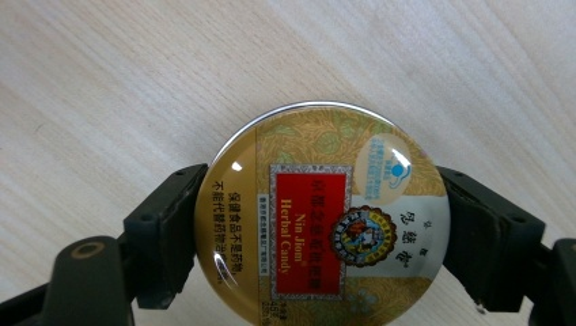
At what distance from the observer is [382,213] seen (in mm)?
69

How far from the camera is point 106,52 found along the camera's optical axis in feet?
0.333

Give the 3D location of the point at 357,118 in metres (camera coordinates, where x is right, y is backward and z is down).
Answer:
(0.015, -0.065, -0.010)

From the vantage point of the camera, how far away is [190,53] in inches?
4.00

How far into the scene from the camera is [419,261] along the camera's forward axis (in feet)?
0.233

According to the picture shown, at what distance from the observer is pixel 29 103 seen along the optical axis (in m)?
0.106

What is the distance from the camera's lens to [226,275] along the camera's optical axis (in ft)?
0.238

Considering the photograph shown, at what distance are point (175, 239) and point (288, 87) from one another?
6.3 cm

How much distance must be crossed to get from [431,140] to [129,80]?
0.362 feet

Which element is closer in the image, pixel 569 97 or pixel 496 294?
pixel 496 294

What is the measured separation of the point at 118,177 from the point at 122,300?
76mm

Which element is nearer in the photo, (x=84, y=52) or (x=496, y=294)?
(x=496, y=294)

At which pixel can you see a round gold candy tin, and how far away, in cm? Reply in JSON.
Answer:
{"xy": [319, 204], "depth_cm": 6.8}

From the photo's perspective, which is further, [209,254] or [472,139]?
[472,139]

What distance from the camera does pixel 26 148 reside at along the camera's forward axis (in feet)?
0.360

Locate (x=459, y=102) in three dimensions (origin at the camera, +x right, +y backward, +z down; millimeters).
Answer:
(61, -105, -21)

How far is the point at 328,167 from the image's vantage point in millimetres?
66

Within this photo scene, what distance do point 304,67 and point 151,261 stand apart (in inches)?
2.98
